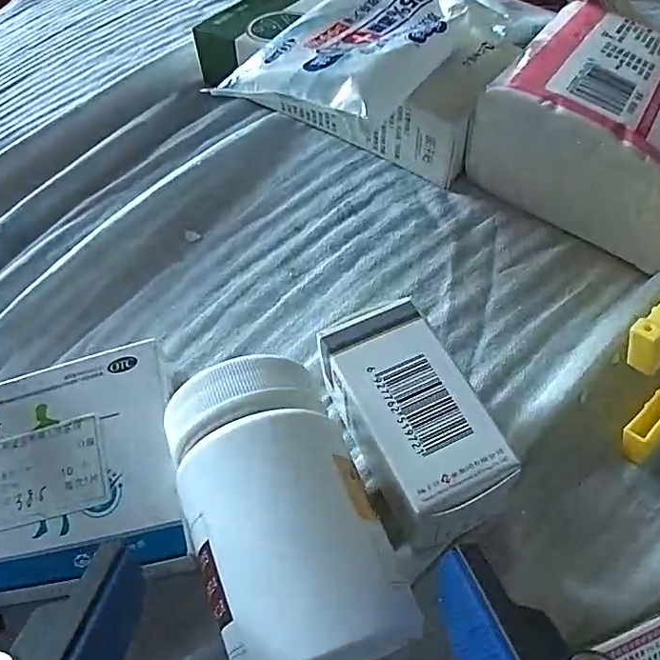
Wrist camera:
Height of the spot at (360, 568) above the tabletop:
4.2cm.
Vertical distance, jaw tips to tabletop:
3.4cm.
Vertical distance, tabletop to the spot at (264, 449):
4.3cm.
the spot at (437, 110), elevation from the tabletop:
3.3cm.
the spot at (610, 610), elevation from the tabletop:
0.0cm.
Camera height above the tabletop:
16.5cm.
